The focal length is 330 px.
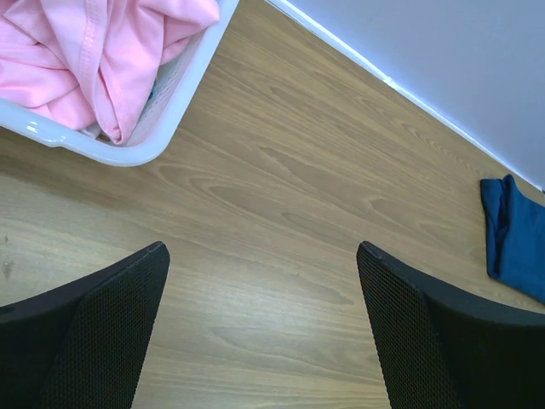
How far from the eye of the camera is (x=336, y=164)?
479 millimetres

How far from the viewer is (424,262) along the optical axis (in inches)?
20.60

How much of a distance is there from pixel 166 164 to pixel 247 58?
0.641 feet

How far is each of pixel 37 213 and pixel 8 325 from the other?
0.273 meters

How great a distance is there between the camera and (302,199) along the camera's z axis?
433mm

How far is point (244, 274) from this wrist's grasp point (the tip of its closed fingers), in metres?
0.227

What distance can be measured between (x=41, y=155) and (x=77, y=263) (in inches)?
4.08

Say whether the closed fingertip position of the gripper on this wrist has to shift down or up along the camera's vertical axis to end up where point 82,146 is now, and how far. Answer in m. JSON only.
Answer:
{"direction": "up", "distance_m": 0.060}

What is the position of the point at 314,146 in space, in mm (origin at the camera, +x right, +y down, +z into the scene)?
(56, -87, 466)

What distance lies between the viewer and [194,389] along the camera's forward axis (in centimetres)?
31.4

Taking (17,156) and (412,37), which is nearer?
(17,156)

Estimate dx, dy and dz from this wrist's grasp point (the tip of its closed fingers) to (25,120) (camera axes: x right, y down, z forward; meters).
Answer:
(-0.152, -0.074, 0.059)

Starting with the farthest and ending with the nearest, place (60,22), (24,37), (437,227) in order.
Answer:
(437,227)
(24,37)
(60,22)

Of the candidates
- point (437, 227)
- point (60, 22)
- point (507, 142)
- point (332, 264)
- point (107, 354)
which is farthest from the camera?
point (507, 142)

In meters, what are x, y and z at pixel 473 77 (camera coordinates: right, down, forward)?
(0.343, -0.225, 0.569)

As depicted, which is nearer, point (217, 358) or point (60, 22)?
point (60, 22)

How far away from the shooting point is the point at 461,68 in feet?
1.831

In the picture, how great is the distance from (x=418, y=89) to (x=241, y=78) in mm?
364

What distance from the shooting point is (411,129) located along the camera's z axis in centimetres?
59.0

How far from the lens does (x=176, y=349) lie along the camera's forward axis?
0.315 meters

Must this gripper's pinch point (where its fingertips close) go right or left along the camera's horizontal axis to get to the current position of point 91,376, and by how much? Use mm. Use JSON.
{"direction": "left", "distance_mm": 43}

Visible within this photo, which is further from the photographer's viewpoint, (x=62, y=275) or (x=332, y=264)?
(x=332, y=264)

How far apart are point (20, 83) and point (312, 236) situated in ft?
1.079

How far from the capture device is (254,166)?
1.342 ft

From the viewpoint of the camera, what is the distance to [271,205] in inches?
16.02

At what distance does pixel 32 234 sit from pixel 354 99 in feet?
1.520

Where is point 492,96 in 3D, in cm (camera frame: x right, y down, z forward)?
(39.4, -20.2, 59.6)
